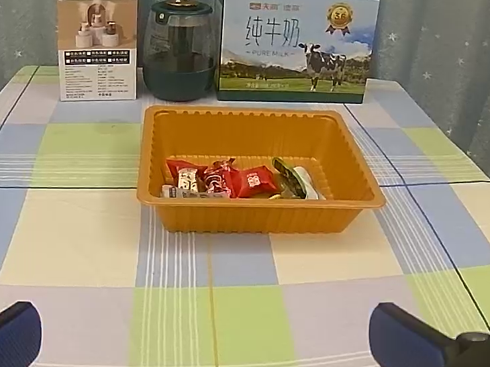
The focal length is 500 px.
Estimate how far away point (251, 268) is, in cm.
52.9
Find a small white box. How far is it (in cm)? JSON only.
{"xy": [97, 16], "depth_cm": 76.7}
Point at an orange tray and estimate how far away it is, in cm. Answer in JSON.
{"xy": [202, 134], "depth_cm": 68.7}
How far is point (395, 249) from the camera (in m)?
0.562
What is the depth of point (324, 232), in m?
0.581
